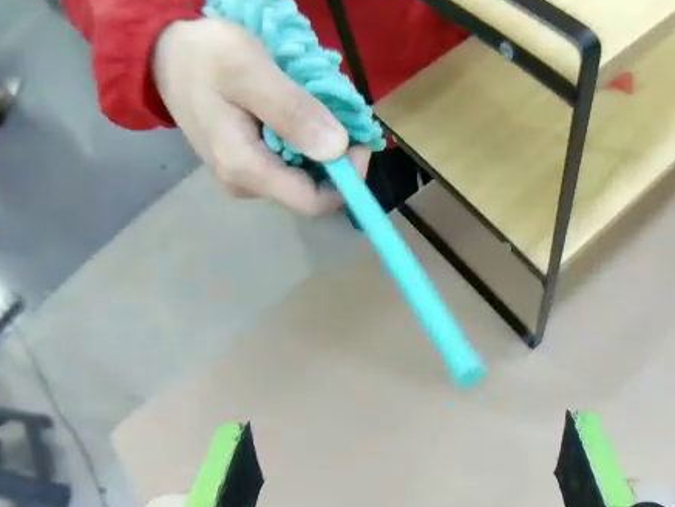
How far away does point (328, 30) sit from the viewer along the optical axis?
0.609 metres

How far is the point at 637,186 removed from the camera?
350mm

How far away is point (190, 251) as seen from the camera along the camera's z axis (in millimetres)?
1833

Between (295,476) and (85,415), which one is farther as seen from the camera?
(85,415)

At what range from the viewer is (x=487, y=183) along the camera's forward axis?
0.383m

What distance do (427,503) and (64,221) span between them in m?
2.056

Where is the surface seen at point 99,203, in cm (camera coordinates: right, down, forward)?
(-93.7, -19.7, 206.9)

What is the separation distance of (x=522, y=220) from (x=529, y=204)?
0.043 ft

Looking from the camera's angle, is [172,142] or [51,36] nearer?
[172,142]

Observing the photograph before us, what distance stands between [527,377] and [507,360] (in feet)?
0.079

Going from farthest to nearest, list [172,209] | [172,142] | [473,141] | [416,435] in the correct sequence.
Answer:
[172,142] → [172,209] → [416,435] → [473,141]

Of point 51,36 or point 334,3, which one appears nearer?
point 334,3

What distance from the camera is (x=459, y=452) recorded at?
0.459 metres

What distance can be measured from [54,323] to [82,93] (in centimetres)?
119.5

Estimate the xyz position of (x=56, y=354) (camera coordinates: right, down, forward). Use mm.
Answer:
(-1003, 350, 1802)

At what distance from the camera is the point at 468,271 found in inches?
20.80

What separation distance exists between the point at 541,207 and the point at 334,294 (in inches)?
9.95

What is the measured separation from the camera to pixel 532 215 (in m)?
0.362

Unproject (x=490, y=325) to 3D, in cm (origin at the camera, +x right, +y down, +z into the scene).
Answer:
(14.0, 6.6, 50.1)

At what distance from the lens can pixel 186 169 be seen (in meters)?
1.987

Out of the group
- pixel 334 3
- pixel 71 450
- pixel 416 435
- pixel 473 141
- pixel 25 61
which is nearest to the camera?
pixel 334 3

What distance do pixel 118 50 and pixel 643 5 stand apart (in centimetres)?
26.4

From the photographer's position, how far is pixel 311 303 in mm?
561
